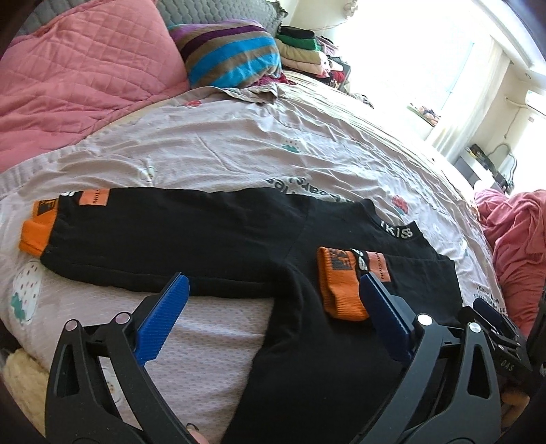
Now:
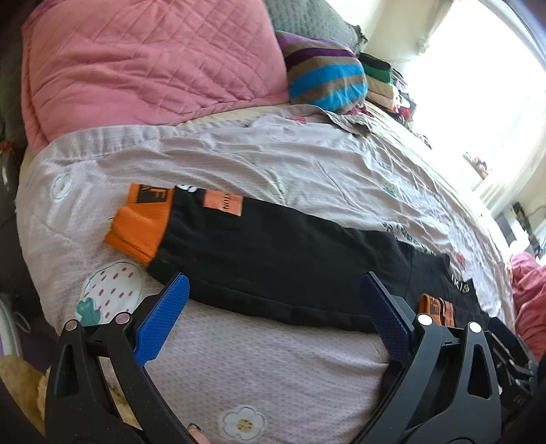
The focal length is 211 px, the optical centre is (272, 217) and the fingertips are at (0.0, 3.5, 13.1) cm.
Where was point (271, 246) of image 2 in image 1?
[125, 224]
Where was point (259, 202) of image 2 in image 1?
[124, 189]
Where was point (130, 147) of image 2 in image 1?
[37, 173]
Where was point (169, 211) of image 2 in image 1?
[55, 215]
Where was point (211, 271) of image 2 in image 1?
[76, 253]
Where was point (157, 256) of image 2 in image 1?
[45, 249]
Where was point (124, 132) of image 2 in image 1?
[34, 163]
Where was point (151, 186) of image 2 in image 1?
[46, 200]
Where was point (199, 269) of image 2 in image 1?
[70, 253]
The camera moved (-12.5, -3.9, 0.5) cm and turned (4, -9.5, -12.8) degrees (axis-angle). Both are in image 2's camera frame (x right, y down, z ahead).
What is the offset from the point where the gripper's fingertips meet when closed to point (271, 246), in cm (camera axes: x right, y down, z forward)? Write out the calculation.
Match in image 1: (125, 224)
Lens distortion: too large to triangulate
Depth ≈ 20.9 cm
Right of the camera = (x - centre x) * depth / focal length = (271 - 272) * 20.9 / 211 = -0.1 cm
Down from the camera = (y - centre y) * depth / focal length = (246 - 217) * 20.9 / 211 = 2.9 cm
From the fingertips = (right, down, depth) - fingertips = (-0.1, 2.9, 20.9) - (0.0, 3.5, 13.1) = (-0.1, -0.6, 7.8) cm
Would the fingertips close on that exact spot? no
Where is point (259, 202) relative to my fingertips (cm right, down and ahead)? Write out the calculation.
Match in image 1: (124, 189)
Lens distortion: too large to triangulate
Depth ≈ 24.4 cm
Right of the camera = (x - centre x) * depth / focal length = (259 - 272) * 24.4 / 211 = -1.5 cm
Down from the camera = (y - centre y) * depth / focal length = (202 - 217) * 24.4 / 211 = -1.7 cm
From the fingertips = (right, down, depth) - fingertips = (-1.5, -1.7, 24.4) - (0.0, 3.5, 13.1) = (-1.5, -5.2, 11.3) cm
Would the fingertips close on that exact spot? no
